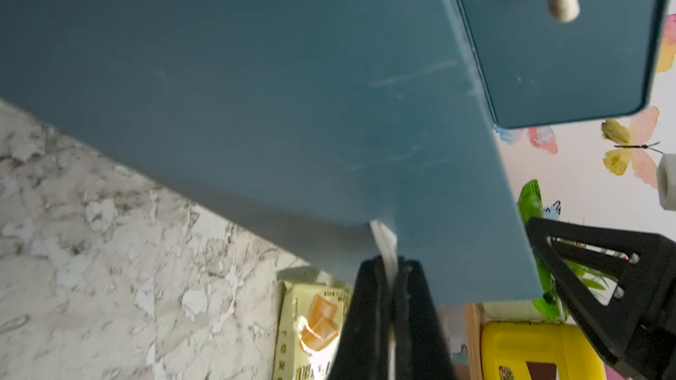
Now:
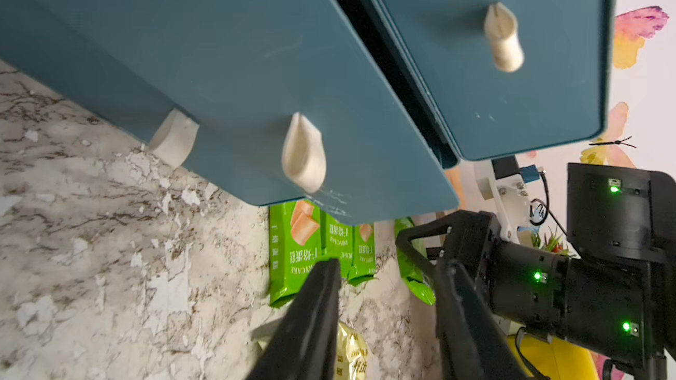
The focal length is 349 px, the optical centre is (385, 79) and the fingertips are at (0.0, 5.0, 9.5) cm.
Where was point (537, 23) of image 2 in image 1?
out of view
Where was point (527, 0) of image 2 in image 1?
out of view
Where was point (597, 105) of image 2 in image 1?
[641, 78]
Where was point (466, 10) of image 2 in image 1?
out of view
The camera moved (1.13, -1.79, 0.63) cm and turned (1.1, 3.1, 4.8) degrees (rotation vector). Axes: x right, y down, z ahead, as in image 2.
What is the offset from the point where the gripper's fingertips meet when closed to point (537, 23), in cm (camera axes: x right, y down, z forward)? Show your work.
In image 1: out of view, so can't triangulate
Depth ≈ 12.4 cm
Right of the camera = (x - centre x) × depth / focal length = (537 - 385) × 12.4 / 349 = 5.4 cm
Down from the camera = (y - centre y) × depth / focal length = (23 - 79) × 12.4 / 349 = -2.0 cm
Offset = (right, down, depth) - fingertips = (5.4, -2.0, 12.4) - (0.0, 5.0, 9.5) = (5.4, -7.0, 2.9) cm
If I closed now, would that point be between the fingertips? no
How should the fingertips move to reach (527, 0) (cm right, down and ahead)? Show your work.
In image 1: out of view, so can't triangulate
Depth ≈ 11.7 cm
Right of the camera ≈ 4.7 cm
Down from the camera ≈ -2.5 cm
Offset = (right, down, depth) - fingertips = (4.7, -2.5, 11.7) - (0.0, 5.0, 9.5) = (4.7, -7.5, 2.2) cm
If I closed now, would that point be between the fingertips? no
